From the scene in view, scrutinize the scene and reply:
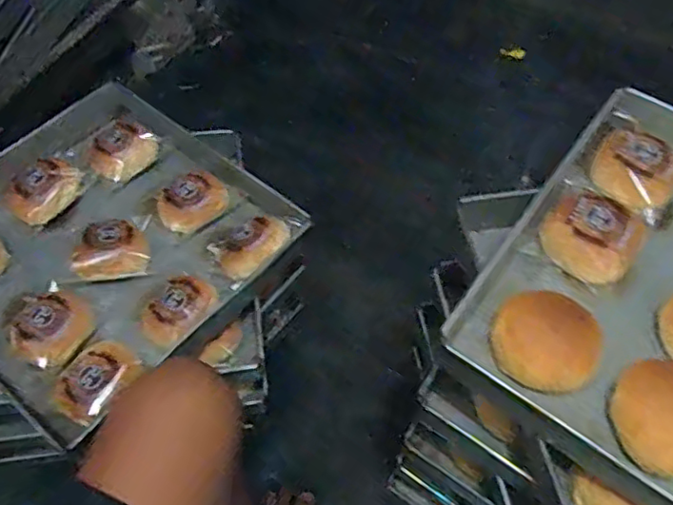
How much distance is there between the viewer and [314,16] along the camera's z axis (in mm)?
1532

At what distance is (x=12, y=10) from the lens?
113.5cm

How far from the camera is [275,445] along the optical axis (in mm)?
1030

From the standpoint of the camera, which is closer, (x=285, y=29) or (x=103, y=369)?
(x=103, y=369)

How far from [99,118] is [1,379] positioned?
411 millimetres

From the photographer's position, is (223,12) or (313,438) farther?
(223,12)

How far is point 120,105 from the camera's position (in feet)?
3.135

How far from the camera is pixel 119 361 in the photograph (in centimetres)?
71.5

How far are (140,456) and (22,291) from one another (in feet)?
1.366

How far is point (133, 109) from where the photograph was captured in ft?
3.196

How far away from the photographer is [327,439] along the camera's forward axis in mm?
1059

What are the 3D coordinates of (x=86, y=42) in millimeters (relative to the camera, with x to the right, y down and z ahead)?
(-540, -454, 1318)

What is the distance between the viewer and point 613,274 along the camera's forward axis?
0.608 metres

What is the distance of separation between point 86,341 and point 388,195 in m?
0.728

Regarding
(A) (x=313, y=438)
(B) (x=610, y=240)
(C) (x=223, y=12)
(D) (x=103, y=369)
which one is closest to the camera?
(B) (x=610, y=240)

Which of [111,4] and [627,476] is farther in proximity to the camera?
[111,4]

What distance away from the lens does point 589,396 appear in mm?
560

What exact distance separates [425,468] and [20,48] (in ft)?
3.529

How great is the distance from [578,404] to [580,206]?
7.77 inches

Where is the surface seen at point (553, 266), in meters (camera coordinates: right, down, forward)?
(0.226, 0.015, 0.639)

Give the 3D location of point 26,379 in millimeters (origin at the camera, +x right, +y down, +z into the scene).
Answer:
(-381, 157, 749)

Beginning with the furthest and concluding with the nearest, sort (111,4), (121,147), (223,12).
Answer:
(223,12), (111,4), (121,147)

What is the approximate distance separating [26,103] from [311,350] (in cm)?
79.2
